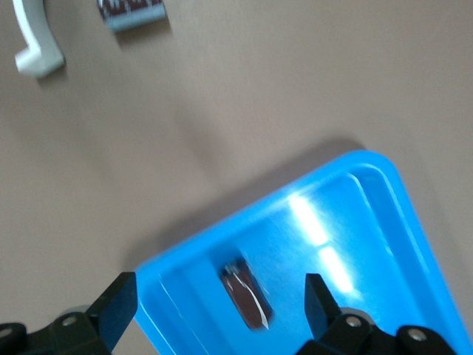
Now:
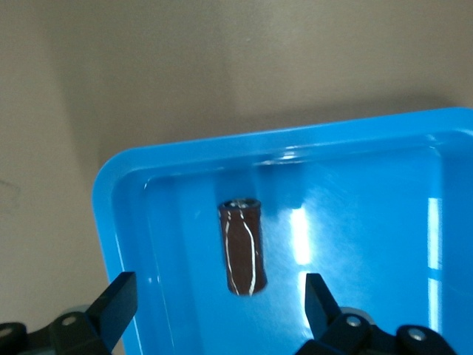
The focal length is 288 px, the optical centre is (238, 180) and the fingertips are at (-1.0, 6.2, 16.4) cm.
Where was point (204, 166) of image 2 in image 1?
[198, 253]
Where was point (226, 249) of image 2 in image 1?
[235, 303]
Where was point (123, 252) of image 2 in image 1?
[162, 330]
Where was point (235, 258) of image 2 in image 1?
[244, 307]
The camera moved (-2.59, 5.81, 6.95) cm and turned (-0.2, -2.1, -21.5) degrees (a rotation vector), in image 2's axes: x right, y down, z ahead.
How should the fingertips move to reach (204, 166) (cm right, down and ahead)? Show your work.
Same point in image 1: (198, 253)
Lens distortion: small
Corrected for the turn = (198, 253) rotated by (0.2, 2.1, 21.5) degrees = (185, 234)
Shift in y = 234 - 166 = 68 px
Pixels from centre = 234 - 180 = 54 px
Depth = (focal length * move down - pixels from centre * move ahead) / shift = (288 * 5.81 - 54 * 6.95) / 68 = (1673.28 - 375.3) / 68 = 1297.98 / 68 = 19.1 cm
Right of the camera = (x - centre x) * depth / focal length = (204 - 238) * 19.1 / 288 = -2.3 cm
Down from the camera = (y - centre y) * depth / focal length = (166 - 180) * 19.1 / 288 = -0.9 cm
Offset = (right, down, depth) - fingertips = (-2.3, -0.9, 19.1) - (-1.0, 6.2, 16.4) = (-1.3, -7.1, 2.7) cm
Between the fingers? no
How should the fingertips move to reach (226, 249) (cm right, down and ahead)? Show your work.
Same point in image 1: (235, 303)
Lens distortion: small
Corrected for the turn = (235, 303) rotated by (0.2, 2.1, 21.5) degrees = (201, 294)
Shift in y = 294 - 249 = 45 px
Pixels from centre = 294 - 180 = 114 px
Depth = (focal length * move down - pixels from centre * move ahead) / shift = (288 * 5.81 - 114 * 6.95) / 45 = (1673.28 - 792.3) / 45 = 880.98 / 45 = 19.6 cm
Right of the camera = (x - centre x) * depth / focal length = (226 - 238) * 19.6 / 288 = -0.8 cm
Down from the camera = (y - centre y) * depth / focal length = (249 - 180) * 19.6 / 288 = 4.7 cm
Offset = (right, down, depth) - fingertips = (-0.8, 4.7, 19.6) - (-1.0, 6.2, 16.4) = (0.2, -1.5, 3.2) cm
Between the fingers? no
